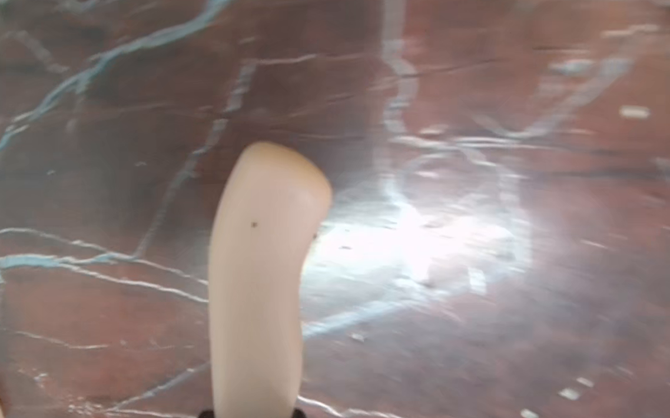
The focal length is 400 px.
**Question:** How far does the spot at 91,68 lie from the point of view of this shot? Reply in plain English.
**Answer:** Roughly 9.5 cm from the viewpoint.

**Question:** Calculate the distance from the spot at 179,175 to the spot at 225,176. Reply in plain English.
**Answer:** Somewhere around 1.4 cm.

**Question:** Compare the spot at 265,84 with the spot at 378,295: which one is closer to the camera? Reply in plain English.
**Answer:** It's the spot at 265,84.

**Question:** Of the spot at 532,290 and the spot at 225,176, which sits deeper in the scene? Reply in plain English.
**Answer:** The farther one is the spot at 532,290.

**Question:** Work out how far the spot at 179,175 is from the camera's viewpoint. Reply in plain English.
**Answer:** Its depth is about 11.0 cm.

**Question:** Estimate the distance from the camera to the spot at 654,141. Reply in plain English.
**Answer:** Its depth is about 12.9 cm.

